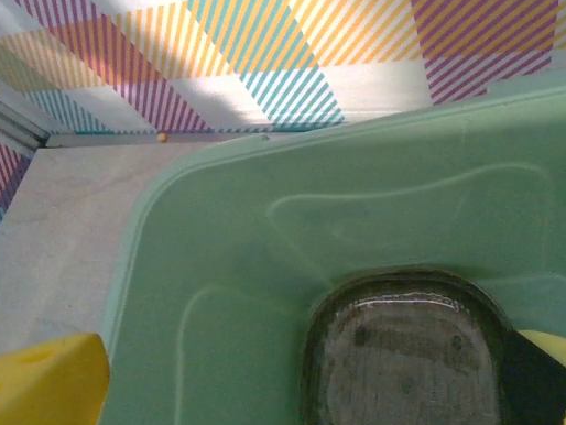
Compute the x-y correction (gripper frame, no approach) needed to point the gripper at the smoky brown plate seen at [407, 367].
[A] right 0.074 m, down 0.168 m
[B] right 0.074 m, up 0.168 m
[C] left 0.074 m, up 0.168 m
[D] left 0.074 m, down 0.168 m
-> A
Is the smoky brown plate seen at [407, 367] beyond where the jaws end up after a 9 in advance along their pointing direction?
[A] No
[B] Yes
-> A
